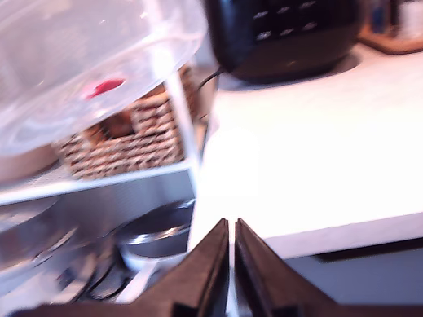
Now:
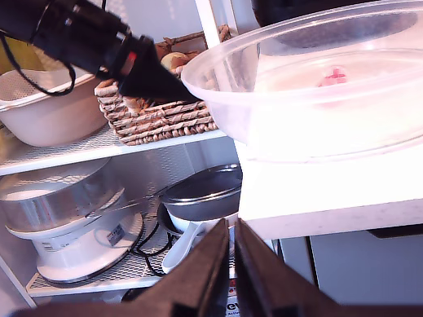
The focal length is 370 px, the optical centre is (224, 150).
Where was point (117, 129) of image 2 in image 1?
[72, 164]
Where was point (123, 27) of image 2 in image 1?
moved
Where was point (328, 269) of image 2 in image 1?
hidden
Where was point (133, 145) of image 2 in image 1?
[87, 180]
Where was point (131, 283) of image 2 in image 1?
out of view
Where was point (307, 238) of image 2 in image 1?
hidden
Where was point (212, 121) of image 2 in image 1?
[170, 154]
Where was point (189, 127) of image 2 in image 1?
[147, 160]
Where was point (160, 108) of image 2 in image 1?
[118, 142]
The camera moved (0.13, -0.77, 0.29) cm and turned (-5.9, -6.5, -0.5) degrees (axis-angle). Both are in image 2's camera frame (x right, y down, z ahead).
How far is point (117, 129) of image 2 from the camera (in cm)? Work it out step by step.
Same point in image 1: (72, 164)
Lens distortion: small
Corrected for the turn = (72, 164) rotated by (5.9, 6.5, 0.5) degrees = (119, 125)
Shift in y = 125 − 129 = -4 px, too small to triangulate
Depth by eye ≈ 62.3 cm
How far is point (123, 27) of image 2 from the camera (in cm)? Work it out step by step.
Same point in image 1: it moved, so can't triangulate
Depth by eye ≈ 34.5 cm
